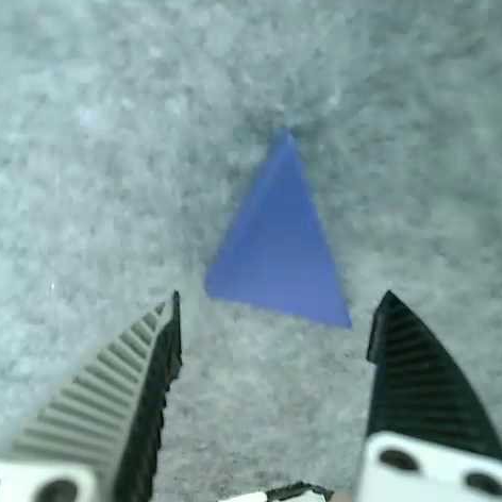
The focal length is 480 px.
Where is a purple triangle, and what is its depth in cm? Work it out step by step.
Pixel: (279, 241)
Edge pixels: (212, 261), (321, 226)
Size in pixels = sqrt((321 - 212)^2 + (261 - 226)^2) = 114 px
True size: about 3.1 cm
Distance = focal length * true size / size in pixels = 480 * 3.1 / 114 = 13.1 cm
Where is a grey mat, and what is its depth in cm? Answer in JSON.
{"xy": [19, 151], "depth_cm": 11.0}
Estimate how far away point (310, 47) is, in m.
0.102
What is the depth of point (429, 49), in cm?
10.4
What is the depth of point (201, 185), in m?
0.119
